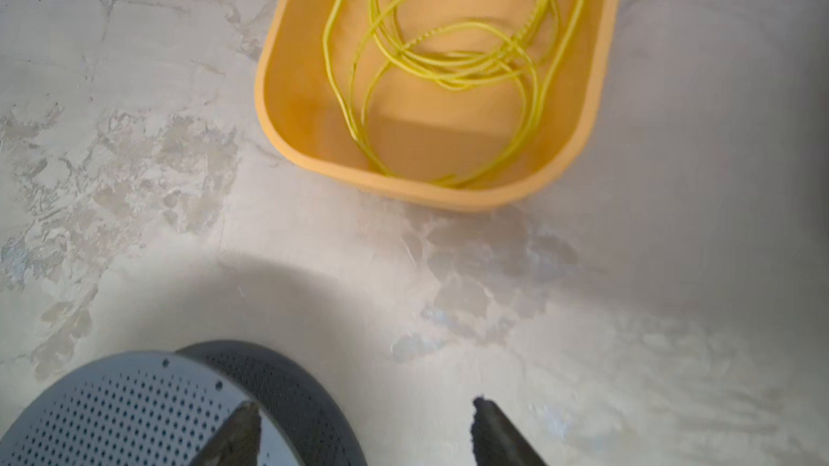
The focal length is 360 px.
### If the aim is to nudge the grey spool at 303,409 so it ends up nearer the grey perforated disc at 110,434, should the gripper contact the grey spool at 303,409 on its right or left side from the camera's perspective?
Right

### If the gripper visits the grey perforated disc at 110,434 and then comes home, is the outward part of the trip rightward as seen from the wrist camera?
No

